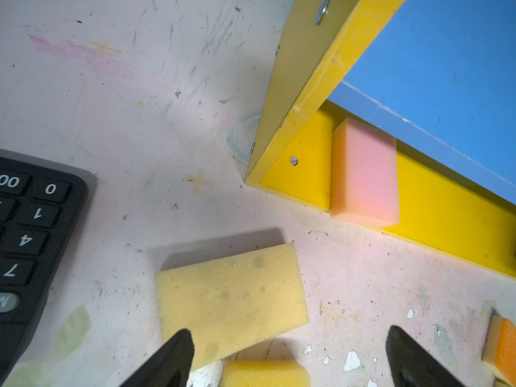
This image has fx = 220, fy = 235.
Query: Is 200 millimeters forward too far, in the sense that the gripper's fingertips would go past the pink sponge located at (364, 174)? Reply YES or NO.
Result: YES
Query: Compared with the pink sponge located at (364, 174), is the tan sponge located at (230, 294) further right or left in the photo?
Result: left
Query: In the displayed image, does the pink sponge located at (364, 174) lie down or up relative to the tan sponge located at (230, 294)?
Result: up
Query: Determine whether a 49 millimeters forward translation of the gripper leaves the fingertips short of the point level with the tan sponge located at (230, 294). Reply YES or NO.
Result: YES
